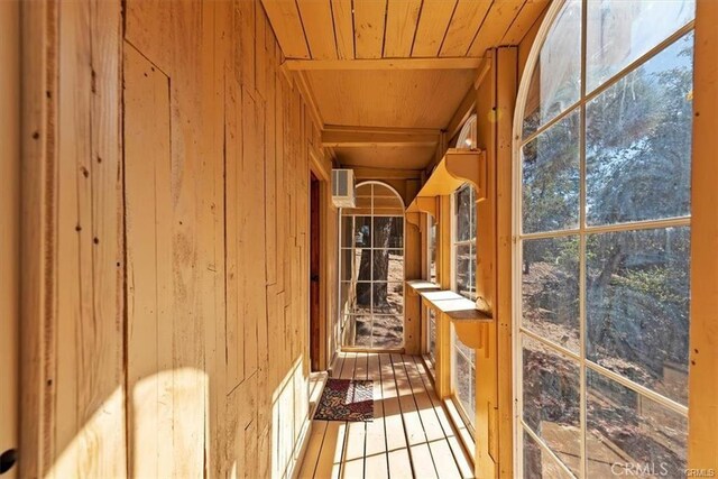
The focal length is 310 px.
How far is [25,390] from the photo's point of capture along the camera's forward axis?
1.24 feet

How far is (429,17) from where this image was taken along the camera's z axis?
1.14 m

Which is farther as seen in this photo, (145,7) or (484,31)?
(484,31)

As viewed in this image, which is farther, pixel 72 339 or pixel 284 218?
pixel 284 218

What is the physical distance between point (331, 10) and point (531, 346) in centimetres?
144

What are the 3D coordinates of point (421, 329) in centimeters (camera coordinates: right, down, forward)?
(70, 100, 349)

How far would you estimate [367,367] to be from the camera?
311cm

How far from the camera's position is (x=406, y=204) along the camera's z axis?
3670 millimetres

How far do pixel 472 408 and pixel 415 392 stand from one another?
0.75 metres

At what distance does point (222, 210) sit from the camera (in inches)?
34.2

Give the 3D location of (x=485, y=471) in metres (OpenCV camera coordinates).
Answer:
(0.58, 1.06, 1.43)

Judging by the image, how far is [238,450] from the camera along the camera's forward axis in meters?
0.95

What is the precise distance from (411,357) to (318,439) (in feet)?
5.50

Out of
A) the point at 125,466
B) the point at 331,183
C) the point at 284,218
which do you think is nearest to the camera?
the point at 125,466

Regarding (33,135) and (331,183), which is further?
(331,183)

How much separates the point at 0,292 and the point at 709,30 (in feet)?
3.80

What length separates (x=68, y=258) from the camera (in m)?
0.42

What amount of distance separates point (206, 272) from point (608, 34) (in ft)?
4.07

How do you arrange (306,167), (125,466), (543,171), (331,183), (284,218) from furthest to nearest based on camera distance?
(331,183) > (306,167) > (284,218) > (543,171) > (125,466)

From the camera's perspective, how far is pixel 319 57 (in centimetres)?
141

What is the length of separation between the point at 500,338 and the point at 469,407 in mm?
934

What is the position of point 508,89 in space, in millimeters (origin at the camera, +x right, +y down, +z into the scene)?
(631, -633, 1312)

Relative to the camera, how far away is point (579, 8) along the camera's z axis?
38.2 inches
